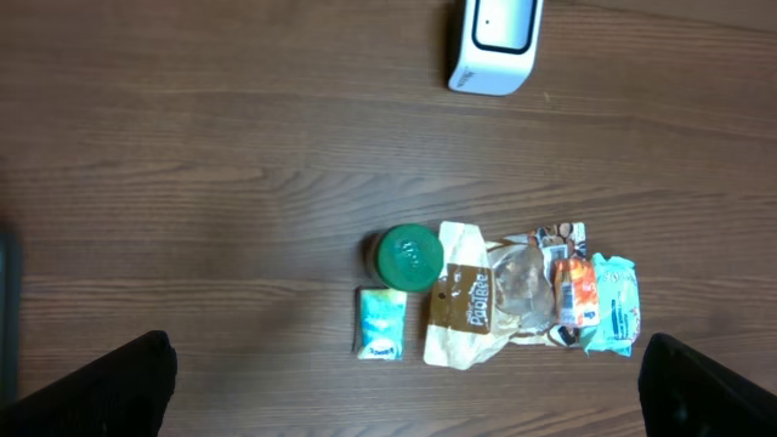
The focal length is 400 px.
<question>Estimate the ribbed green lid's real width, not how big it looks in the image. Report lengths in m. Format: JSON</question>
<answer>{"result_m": 0.064}</answer>
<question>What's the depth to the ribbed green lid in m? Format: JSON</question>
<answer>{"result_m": 0.377}</answer>
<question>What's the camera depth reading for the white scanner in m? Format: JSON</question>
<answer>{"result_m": 0.434}</answer>
